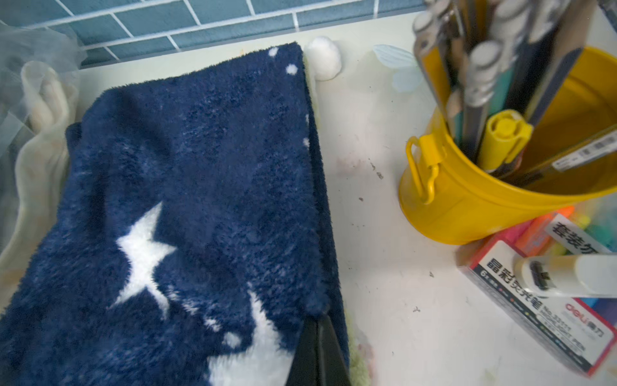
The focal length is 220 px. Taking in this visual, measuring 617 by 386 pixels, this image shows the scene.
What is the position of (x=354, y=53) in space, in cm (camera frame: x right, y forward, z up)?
(6.0, 30.4, 19.1)

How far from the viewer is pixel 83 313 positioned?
0.466ft

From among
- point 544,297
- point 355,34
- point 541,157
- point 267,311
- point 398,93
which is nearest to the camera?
point 267,311

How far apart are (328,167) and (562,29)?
19.0 centimetres

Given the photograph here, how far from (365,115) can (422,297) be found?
192mm

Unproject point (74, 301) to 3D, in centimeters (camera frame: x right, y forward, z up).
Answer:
(-15.9, 14.5, -6.3)

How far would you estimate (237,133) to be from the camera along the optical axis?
0.569 ft

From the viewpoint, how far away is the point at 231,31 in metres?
0.358

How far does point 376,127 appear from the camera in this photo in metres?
0.255

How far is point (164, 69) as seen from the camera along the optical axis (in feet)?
1.168

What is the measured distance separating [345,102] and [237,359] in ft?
0.868

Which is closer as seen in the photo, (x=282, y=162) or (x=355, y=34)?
(x=282, y=162)

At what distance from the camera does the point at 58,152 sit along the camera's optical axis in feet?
0.903

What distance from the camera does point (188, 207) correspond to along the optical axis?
0.161 m

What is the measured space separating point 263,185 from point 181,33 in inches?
15.22

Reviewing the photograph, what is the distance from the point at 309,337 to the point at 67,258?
191 millimetres

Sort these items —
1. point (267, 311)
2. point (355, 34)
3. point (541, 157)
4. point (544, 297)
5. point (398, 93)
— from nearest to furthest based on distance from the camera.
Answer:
point (267, 311) < point (541, 157) < point (544, 297) < point (398, 93) < point (355, 34)

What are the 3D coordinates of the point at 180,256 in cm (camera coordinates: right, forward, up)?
(-8.8, 14.6, -3.6)

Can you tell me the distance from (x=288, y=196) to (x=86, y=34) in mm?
519

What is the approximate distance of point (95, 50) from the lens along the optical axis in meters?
0.399

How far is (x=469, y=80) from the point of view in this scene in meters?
0.068

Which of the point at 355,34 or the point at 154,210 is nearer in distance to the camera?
the point at 154,210
